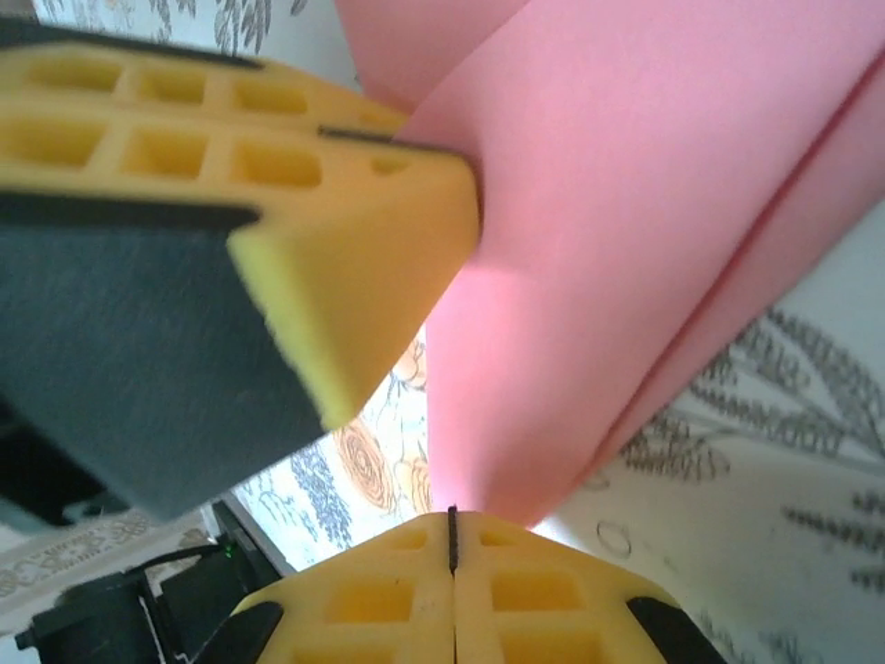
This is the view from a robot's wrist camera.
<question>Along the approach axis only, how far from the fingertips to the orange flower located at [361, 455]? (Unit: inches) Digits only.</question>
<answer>2.5</answer>
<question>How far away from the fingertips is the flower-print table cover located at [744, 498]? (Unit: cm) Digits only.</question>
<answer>4.8</answer>
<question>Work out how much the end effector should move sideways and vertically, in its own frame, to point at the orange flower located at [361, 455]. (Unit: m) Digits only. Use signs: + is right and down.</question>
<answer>(-0.026, 0.032)</answer>
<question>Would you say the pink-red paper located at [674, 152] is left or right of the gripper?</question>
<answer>right</answer>
